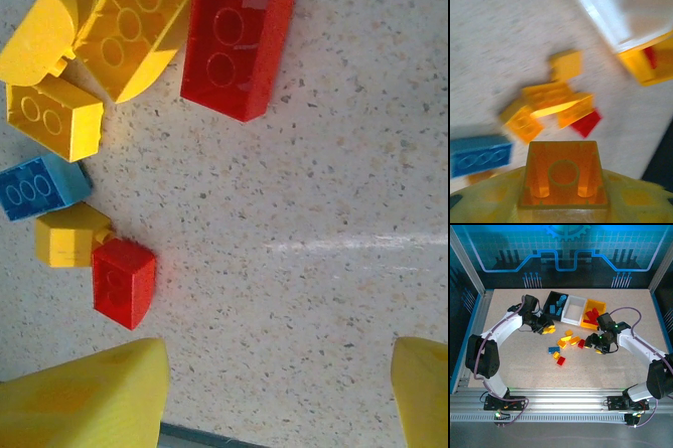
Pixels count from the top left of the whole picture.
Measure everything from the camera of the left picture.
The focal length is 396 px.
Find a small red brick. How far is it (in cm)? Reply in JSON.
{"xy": [123, 281], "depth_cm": 23.1}
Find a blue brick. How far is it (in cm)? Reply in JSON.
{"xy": [40, 187], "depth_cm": 23.0}
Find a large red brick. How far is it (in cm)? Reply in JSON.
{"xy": [236, 43], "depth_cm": 14.6}
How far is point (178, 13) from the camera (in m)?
0.149
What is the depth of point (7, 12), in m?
0.216
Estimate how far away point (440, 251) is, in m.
0.168
